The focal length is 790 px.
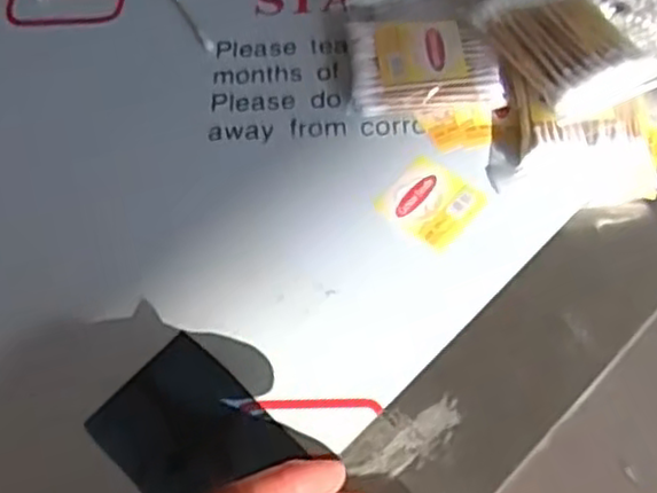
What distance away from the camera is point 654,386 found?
747 millimetres

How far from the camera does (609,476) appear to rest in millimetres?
733

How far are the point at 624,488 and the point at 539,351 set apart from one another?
1.520 feet

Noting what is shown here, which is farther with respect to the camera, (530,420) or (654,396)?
(654,396)

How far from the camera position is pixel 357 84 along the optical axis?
1.311 feet

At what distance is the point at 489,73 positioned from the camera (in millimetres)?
395

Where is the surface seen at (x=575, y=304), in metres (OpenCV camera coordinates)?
(0.111, 0.026, 0.354)

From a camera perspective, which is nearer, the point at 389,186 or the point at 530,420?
the point at 530,420

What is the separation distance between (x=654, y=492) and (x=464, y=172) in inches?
19.48

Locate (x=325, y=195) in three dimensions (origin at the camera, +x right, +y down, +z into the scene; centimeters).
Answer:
(-0.2, -2.5, 38.9)

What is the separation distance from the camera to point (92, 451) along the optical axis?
379 mm

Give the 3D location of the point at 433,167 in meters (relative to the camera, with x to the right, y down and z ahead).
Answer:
(0.052, -0.039, 0.388)

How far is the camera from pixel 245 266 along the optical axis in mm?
375

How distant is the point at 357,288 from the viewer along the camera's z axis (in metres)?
0.36

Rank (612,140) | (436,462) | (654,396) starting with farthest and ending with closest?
(654,396) > (612,140) > (436,462)

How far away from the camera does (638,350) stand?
2.455ft

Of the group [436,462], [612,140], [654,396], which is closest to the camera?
[436,462]

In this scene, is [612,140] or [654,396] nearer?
[612,140]

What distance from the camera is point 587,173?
369mm

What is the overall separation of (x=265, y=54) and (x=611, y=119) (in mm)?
185

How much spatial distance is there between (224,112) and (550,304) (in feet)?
0.63

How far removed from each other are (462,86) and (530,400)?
16.0 centimetres

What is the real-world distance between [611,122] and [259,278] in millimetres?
181
